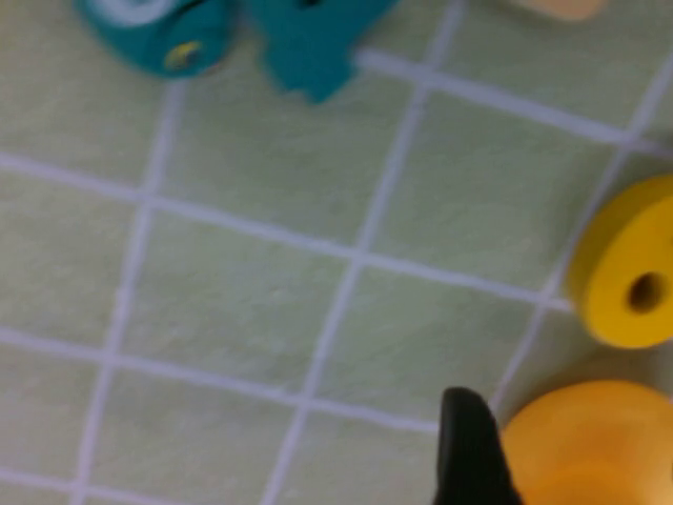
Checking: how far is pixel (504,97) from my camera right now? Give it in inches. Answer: About 5.6 inches
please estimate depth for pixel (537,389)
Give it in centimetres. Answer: About 17.6 centimetres
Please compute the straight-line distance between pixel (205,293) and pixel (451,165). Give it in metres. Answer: About 0.066 metres
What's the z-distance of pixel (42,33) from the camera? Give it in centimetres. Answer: About 12.9 centimetres
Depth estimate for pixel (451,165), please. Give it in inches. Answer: About 5.8 inches
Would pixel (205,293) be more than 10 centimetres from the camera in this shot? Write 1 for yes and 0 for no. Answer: 1
